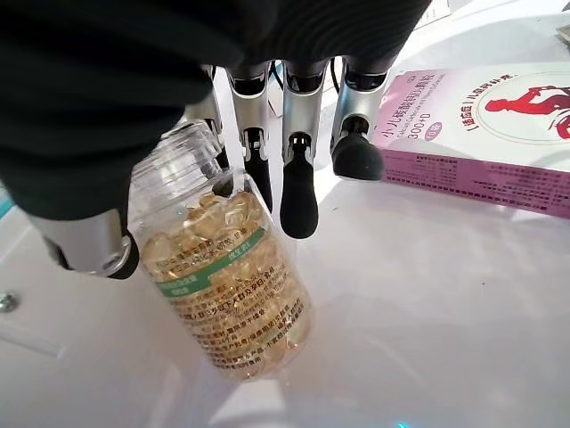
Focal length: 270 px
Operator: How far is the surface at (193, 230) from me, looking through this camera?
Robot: 3.5 inches.
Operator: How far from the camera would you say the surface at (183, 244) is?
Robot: 3.4 inches.
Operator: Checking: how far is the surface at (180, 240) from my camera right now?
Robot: 3.4 inches.
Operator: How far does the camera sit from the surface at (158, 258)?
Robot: 3.4 inches.
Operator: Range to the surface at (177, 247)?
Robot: 3.4 inches.
